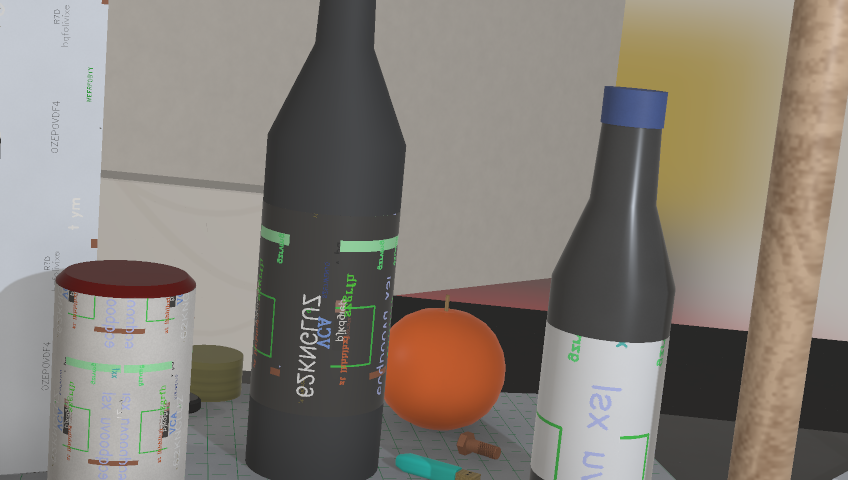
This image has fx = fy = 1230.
For the bolt at pixel (x=476, y=446) versus the bottle at pixel (x=609, y=310), closer to the camera is the bottle.
Measured from the camera, the farther of the cylinder at pixel (x=216, y=373) and the surface at (x=532, y=460) is the cylinder at pixel (x=216, y=373).
The camera sees the surface at (x=409, y=259) at a depth of 523.6 centimeters.
Relative to the camera, the surface at (x=824, y=22) sits at a depth of 49.7 centimeters.
